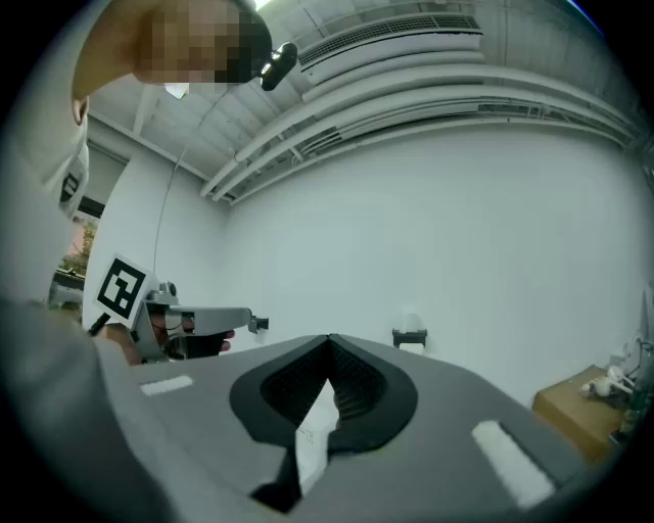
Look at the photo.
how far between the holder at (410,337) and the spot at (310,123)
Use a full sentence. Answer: Measured in 3D, the distance from the holder at (410,337) to the spot at (310,123) is 1.93 m.
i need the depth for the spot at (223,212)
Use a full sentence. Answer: The distance from the camera to the spot at (223,212) is 2.23 m.
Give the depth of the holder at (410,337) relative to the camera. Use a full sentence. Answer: In this image, the depth of the holder at (410,337) is roughly 0.64 m.
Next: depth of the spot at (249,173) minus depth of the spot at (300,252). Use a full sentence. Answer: In this image, the spot at (249,173) is behind the spot at (300,252) by roughly 0.34 m.
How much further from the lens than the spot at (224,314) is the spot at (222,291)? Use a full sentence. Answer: The depth of the spot at (222,291) minus the depth of the spot at (224,314) comes out to 1.59 m.
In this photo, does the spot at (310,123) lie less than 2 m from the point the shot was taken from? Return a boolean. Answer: True
